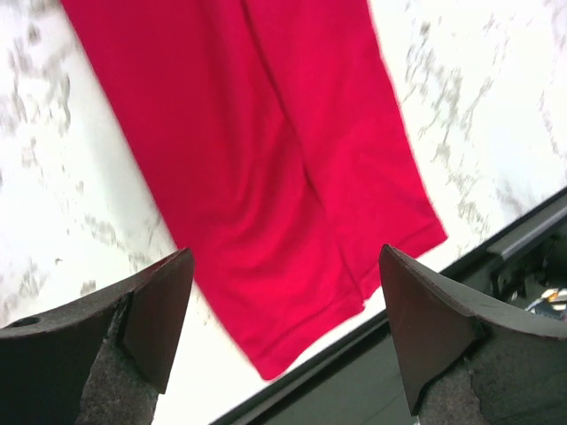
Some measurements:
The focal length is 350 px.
Going straight from the surface at column 206, row 51 to the surface at column 286, row 340 covers 22.1 centimeters.
The surface at column 524, row 30 lies at roughly 36.5 centimeters from the camera.
In camera coordinates, the surface at column 246, row 31 has a depth of 23.2 centimeters.
The estimated distance from the surface at column 466, row 325 to the surface at column 383, row 310 is 26.8 centimeters.
The surface at column 383, row 310 sits deeper in the scene than the surface at column 286, row 340, by 5.2 centimeters.
The distance from the camera to the surface at column 206, row 51 is 22.4 centimeters.
Comparing the surface at column 466, row 325 with the surface at column 229, row 340, the nearer to the camera is the surface at column 466, row 325.
